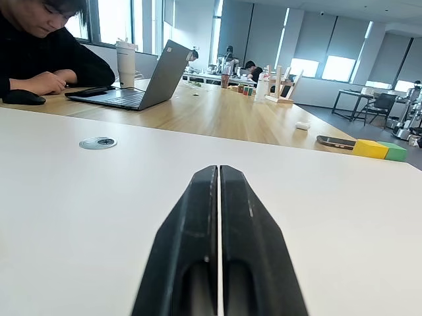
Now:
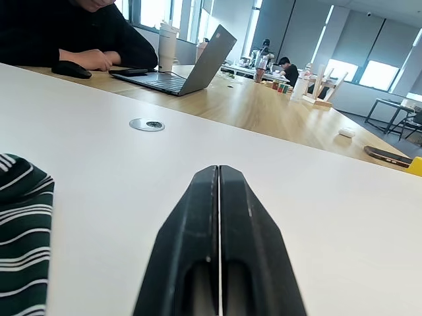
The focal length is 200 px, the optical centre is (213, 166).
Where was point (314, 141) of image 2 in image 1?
[272, 139]
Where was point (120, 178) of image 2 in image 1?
[63, 200]
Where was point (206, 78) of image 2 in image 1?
[167, 89]
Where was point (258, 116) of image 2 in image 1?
[220, 121]
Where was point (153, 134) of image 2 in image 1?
[106, 152]
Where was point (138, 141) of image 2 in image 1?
[89, 161]
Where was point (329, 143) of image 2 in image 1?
[288, 137]
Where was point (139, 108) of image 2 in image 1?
[94, 128]
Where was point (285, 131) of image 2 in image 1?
[245, 132]
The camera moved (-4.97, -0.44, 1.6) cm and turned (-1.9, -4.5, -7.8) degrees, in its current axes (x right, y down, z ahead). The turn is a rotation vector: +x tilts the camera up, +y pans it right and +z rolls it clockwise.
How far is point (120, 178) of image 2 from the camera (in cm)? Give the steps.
Match in image 1: (63, 200)
Lens distortion: small
Corrected for the turn = (63, 200) rotated by (1.9, 4.5, 7.8) degrees = (84, 173)
Shift in x = 84 − 120 = -36 px
Pixels from centre = 84 − 213 = -129 px
Depth = (focal length × move right − pixels from centre × move ahead) / shift = (200 × (-4.97) − (-129) × 1.6) / (-36) = (-994 − (-206.4)) / (-36) = -787.6 / (-36) = 21.9 cm
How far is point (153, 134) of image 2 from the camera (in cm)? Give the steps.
Match in image 1: (106, 152)
Lens distortion: small
Corrected for the turn = (106, 152) rotated by (1.9, 4.5, 7.8) degrees = (128, 133)
Shift in x = 128 − 153 = -25 px
Pixels from centre = 128 − 213 = -85 px
Depth = (focal length × move right − pixels from centre × move ahead) / shift = (200 × (-4.97) − (-85) × 1.6) / (-25) = (-994 − (-136)) / (-25) = -858 / (-25) = 34.3 cm
